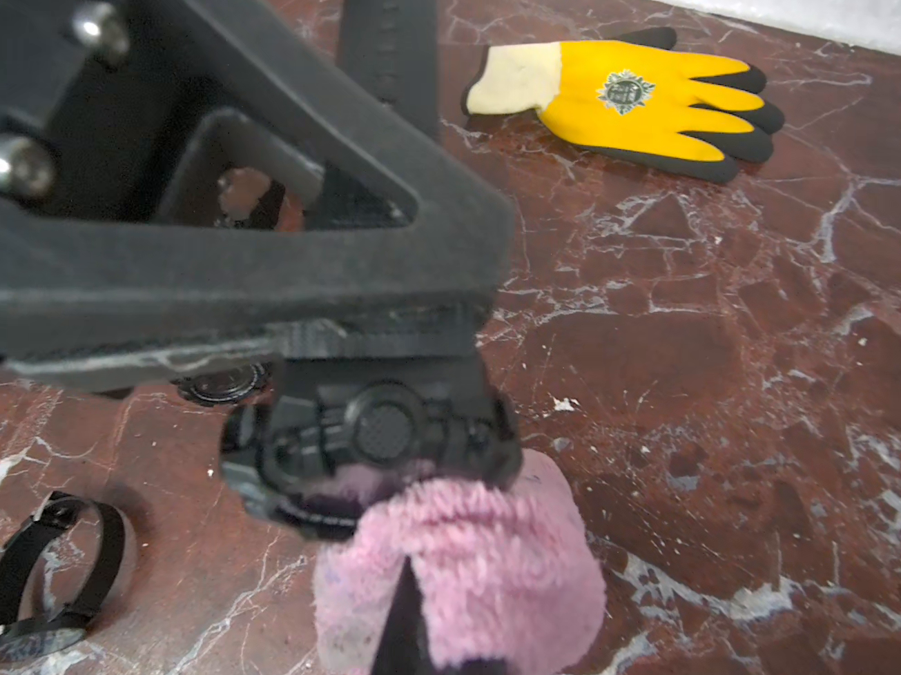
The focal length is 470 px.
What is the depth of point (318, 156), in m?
0.083
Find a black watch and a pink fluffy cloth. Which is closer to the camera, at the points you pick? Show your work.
Black watch: pixel (14, 638), depth: about 22.4 cm
Pink fluffy cloth: pixel (506, 566), depth: about 7.4 cm
Comparison: 7.4 < 22.4
Answer: pink fluffy cloth
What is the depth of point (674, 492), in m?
0.268
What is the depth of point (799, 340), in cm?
30.1
